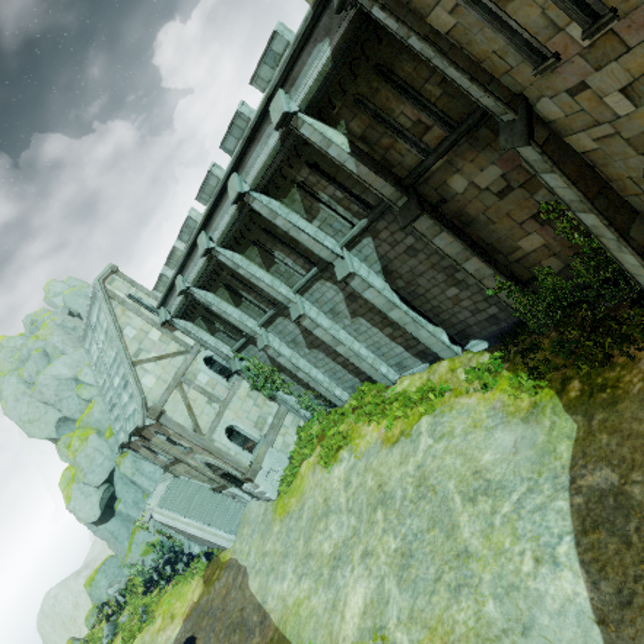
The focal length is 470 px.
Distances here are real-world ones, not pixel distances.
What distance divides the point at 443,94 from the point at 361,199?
422cm

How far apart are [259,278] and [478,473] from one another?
33.7 ft

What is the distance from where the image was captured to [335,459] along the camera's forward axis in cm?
2013

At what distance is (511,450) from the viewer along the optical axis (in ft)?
40.9

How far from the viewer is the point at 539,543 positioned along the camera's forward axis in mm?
10054

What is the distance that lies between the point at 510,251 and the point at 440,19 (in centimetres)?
704

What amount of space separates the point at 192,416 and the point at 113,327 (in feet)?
19.1

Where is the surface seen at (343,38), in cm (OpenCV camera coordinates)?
(49, -655, 1020)

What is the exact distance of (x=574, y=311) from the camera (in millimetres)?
12934

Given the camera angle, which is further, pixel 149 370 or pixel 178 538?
pixel 178 538

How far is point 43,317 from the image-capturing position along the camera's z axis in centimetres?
4386

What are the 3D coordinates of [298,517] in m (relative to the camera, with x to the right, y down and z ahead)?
(-1.06, 8.17, 20.75)

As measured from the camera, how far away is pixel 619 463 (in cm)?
989

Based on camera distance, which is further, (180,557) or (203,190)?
(180,557)

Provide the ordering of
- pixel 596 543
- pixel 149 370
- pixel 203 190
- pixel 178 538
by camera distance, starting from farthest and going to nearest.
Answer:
1. pixel 178 538
2. pixel 149 370
3. pixel 203 190
4. pixel 596 543

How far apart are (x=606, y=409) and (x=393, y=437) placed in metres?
7.53

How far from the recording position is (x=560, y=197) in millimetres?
10028

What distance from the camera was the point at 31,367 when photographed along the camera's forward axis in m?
35.7

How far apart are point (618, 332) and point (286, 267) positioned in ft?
35.4

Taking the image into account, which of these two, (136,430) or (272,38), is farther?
(136,430)

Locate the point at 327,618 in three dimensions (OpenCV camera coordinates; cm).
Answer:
(12, 884, 1511)

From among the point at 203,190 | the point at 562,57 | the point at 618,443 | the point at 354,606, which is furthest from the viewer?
the point at 203,190

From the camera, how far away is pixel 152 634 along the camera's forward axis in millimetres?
27078
